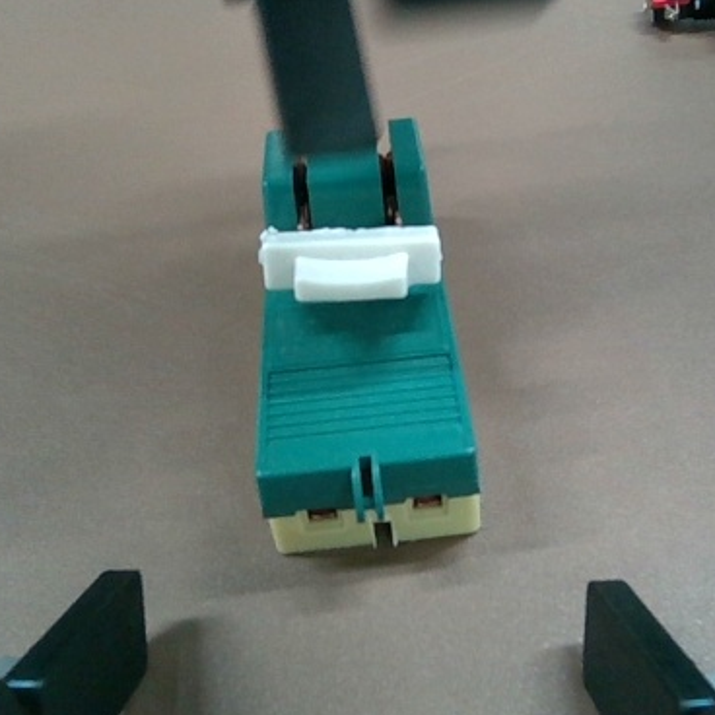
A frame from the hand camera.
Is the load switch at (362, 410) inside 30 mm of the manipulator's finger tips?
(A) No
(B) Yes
A
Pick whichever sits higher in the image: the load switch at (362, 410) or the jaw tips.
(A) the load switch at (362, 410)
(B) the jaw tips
A
